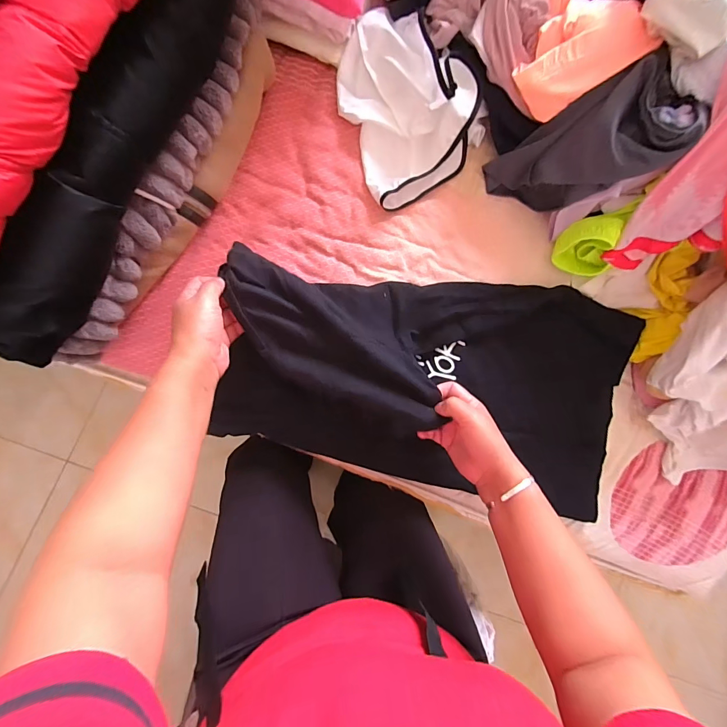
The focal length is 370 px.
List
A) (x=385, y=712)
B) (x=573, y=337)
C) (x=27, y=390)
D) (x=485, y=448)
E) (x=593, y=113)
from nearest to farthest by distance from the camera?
1. (x=385, y=712)
2. (x=485, y=448)
3. (x=593, y=113)
4. (x=573, y=337)
5. (x=27, y=390)

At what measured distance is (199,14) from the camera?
34.3cm

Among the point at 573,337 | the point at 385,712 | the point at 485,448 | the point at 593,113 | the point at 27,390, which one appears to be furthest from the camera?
the point at 27,390

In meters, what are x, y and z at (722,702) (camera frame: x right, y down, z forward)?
(1.112, 1.049, 1.132)

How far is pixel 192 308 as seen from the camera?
375mm

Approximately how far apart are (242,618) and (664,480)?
2.151 feet

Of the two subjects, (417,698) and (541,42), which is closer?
(417,698)

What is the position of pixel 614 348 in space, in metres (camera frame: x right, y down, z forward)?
(0.391, -0.023, 0.570)

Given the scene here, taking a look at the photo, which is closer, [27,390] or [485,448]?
[485,448]

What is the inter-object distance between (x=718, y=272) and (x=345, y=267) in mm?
510

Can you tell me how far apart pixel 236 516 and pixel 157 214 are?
383 mm

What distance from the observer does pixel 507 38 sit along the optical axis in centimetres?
45.5

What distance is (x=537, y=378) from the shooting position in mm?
568

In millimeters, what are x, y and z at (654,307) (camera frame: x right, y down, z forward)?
(441, -86, 554)

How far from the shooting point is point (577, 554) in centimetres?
35.6

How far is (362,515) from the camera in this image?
0.614m

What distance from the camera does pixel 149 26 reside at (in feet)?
1.028

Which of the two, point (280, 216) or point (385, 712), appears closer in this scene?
point (385, 712)

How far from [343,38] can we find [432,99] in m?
0.148

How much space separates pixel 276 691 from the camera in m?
0.242

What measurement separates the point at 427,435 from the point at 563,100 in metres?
0.455

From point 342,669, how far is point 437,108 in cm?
61.2

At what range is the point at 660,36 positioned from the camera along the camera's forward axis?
1.424 feet
